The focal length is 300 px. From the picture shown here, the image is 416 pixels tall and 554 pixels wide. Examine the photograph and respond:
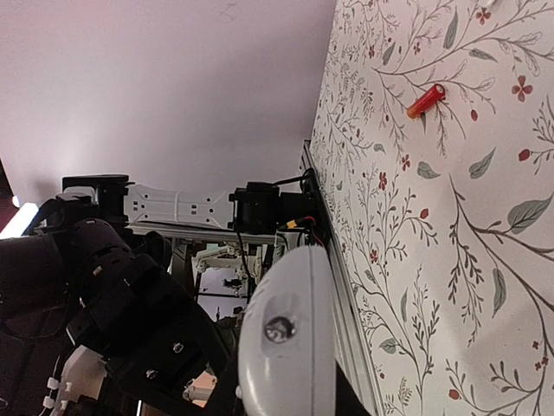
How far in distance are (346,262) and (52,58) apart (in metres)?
0.773

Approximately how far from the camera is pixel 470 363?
133mm

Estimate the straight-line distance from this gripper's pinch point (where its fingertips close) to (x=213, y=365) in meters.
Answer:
0.057

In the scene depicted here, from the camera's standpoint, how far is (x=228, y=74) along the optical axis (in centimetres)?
58.3

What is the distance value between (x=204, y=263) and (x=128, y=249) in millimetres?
1259

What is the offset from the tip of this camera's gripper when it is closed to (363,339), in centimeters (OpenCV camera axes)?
(9.0, 8.9, 19.3)

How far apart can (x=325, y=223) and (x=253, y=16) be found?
0.430 meters

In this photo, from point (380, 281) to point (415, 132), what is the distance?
0.143 m

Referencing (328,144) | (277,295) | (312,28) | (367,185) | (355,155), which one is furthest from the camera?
(312,28)

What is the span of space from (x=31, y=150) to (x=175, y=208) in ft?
1.935

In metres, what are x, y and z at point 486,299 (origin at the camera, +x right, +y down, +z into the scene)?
(0.118, 0.052, 0.132)

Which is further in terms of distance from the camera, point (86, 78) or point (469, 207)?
point (86, 78)

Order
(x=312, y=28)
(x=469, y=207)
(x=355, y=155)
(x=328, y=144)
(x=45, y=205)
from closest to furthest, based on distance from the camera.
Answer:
(x=469, y=207) < (x=45, y=205) < (x=355, y=155) < (x=328, y=144) < (x=312, y=28)

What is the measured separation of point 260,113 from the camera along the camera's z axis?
2.107 ft

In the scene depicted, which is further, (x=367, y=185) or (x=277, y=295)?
(x=367, y=185)

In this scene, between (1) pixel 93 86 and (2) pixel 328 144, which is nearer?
(2) pixel 328 144

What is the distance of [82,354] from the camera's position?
13.6 cm

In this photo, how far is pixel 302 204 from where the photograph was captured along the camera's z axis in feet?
1.674

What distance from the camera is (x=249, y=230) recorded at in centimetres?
48.8

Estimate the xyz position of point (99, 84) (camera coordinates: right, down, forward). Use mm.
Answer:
(-420, -286, 564)

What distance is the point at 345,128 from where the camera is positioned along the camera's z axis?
405 millimetres

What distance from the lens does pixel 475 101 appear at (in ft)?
0.489

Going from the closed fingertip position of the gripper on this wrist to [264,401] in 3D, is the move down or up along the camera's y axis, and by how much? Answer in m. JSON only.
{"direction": "up", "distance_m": 0.019}

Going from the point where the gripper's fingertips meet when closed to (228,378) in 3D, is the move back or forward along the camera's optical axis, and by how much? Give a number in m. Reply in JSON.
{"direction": "back", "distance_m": 0.020}

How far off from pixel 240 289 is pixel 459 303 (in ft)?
13.247

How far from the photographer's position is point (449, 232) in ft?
0.576

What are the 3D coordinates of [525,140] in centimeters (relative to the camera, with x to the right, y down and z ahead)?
(12.6, -3.4, 11.2)
